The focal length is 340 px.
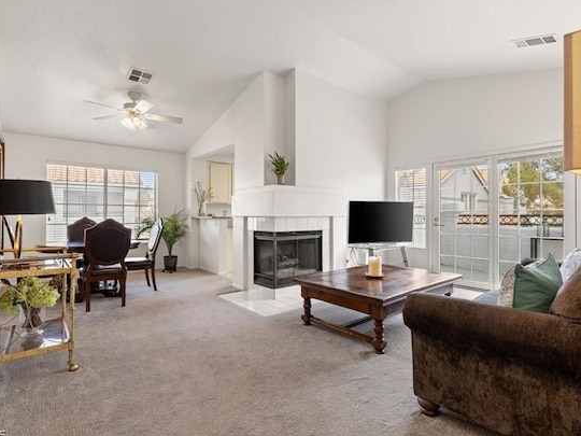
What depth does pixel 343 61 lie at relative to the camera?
14.5ft

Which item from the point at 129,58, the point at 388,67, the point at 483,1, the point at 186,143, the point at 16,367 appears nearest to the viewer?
the point at 16,367

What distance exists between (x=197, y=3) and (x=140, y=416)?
3.39 meters

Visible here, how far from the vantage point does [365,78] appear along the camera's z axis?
492 centimetres

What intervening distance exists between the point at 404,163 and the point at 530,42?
2.36 meters

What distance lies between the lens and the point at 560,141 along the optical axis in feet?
13.3

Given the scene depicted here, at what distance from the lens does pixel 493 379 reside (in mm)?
1571

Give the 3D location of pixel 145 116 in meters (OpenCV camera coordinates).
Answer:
(-1.95, -1.36, 4.54)

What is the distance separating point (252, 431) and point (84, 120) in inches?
208

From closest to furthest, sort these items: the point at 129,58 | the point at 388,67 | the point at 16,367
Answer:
the point at 16,367
the point at 129,58
the point at 388,67

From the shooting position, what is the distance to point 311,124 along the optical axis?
4740mm

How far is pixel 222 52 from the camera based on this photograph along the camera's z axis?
3.98 metres

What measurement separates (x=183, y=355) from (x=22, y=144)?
199 inches

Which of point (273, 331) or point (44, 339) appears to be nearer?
point (44, 339)

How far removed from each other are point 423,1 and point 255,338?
11.1 feet

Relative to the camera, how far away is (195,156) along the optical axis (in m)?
6.52

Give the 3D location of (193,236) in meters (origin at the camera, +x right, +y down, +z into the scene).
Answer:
(-1.96, 0.37, 6.77)

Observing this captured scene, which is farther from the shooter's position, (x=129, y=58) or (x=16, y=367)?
(x=129, y=58)

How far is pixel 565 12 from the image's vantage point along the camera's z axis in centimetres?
291

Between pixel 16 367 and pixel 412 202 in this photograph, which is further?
pixel 412 202

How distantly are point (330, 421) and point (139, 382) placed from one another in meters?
1.27

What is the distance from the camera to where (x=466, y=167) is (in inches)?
195

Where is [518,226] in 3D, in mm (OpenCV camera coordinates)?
(3034, 115, 4494)
